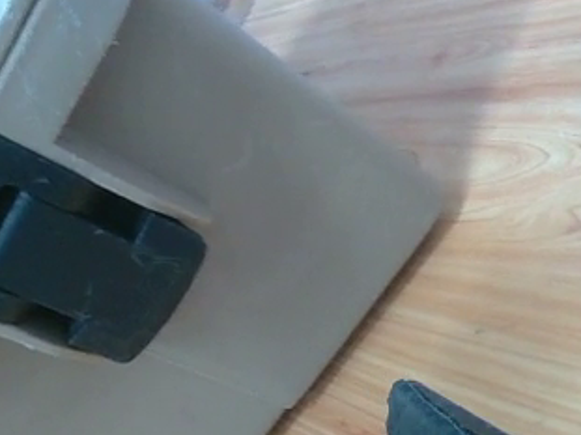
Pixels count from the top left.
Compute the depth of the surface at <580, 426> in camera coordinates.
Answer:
The surface at <580, 426> is at a depth of 21.4 centimeters.
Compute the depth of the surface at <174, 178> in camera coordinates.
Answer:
The surface at <174, 178> is at a depth of 22.9 centimeters.
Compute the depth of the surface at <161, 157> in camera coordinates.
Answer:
The surface at <161, 157> is at a depth of 22.4 centimeters.
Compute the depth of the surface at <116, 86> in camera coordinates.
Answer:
The surface at <116, 86> is at a depth of 21.0 centimeters.
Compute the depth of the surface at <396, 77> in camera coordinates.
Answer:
The surface at <396, 77> is at a depth of 36.3 centimeters.
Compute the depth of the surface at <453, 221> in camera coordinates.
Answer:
The surface at <453, 221> is at a depth of 29.0 centimeters.
